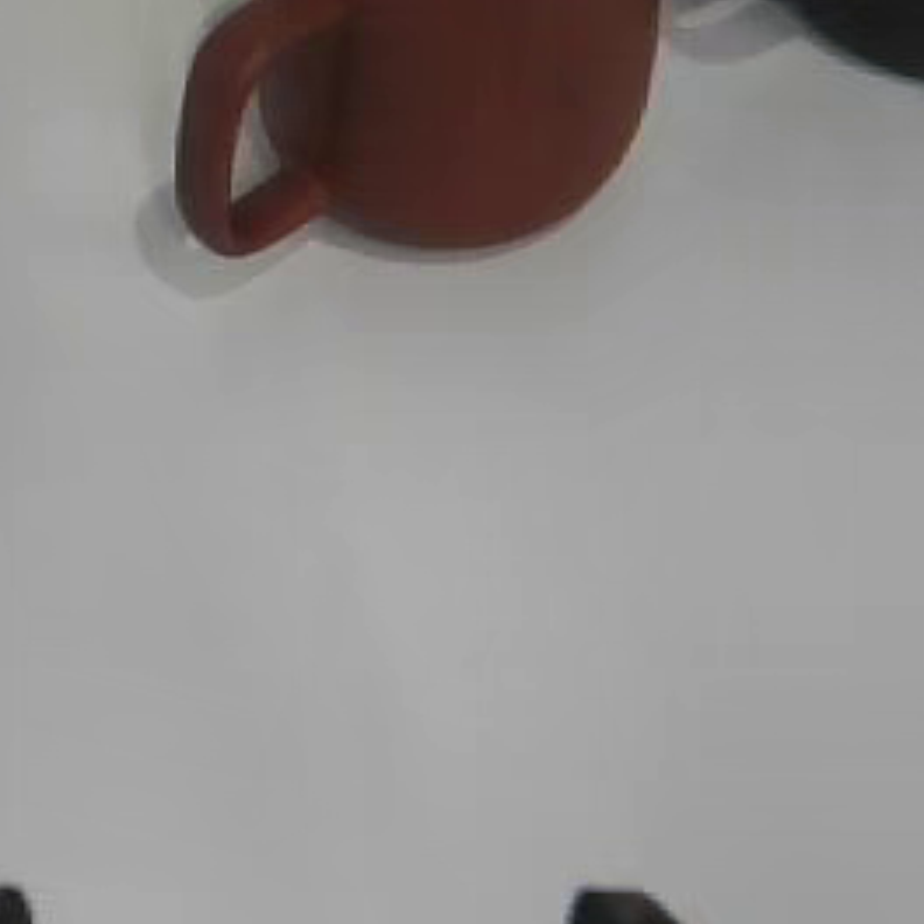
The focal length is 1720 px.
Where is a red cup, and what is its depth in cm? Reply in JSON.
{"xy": [442, 43], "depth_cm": 34.5}
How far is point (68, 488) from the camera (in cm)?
35.3
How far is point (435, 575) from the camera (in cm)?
33.5
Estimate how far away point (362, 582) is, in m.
0.335
